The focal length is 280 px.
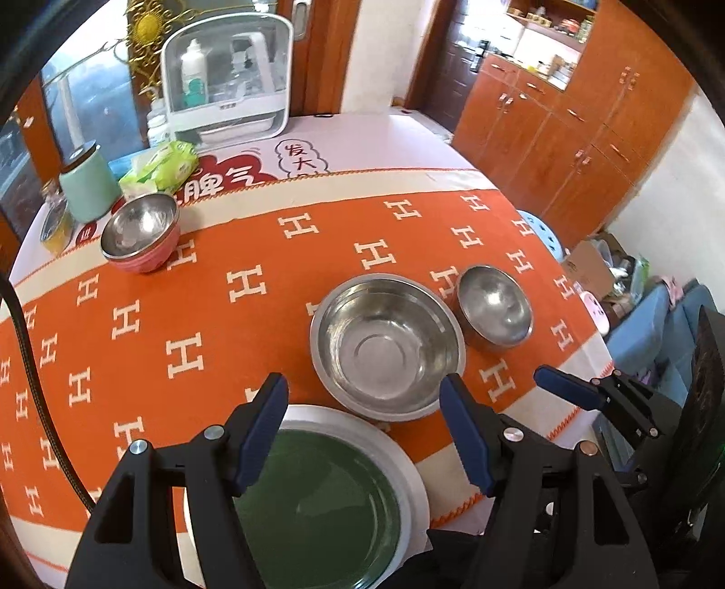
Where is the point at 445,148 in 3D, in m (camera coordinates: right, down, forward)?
(0.216, -0.408, 0.607)

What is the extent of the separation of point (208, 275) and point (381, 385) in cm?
24.8

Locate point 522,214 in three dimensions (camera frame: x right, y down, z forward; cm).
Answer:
(71.3, -40.9, 103.4)

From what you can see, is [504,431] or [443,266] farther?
[443,266]

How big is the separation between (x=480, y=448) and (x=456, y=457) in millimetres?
226

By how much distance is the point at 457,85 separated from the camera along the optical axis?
2.088 meters

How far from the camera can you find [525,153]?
4.736 feet

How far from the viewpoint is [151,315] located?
0.271 m

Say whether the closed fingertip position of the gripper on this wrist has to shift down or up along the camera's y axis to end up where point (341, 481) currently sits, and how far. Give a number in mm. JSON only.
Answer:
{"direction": "down", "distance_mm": 114}

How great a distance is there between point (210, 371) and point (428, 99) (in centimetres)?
351.2

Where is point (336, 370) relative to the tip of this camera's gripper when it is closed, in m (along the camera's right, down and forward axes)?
(-0.023, 0.027, 0.136)

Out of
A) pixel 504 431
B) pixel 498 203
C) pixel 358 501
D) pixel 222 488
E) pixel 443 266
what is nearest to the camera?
pixel 222 488

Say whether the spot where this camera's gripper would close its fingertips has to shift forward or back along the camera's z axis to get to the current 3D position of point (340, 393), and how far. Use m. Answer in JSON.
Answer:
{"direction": "forward", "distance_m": 0.094}

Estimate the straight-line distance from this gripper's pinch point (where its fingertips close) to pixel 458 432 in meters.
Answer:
0.054

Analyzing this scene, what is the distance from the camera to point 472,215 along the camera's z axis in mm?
468

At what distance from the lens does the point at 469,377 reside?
30.5 centimetres

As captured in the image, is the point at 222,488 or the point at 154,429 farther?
the point at 154,429

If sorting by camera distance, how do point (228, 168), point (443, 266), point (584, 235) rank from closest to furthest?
point (443, 266), point (228, 168), point (584, 235)

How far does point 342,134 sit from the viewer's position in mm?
555

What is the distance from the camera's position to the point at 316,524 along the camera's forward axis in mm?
183

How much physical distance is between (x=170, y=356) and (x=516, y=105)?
2.197 meters

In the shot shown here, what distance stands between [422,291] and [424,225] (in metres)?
0.177

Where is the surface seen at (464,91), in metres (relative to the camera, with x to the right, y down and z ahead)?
(1.054, -2.201, 2.056)

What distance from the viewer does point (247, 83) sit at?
0.374 m

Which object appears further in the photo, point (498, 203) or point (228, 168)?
point (498, 203)

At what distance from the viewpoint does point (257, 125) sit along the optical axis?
1.510 ft

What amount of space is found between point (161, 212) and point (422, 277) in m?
0.369
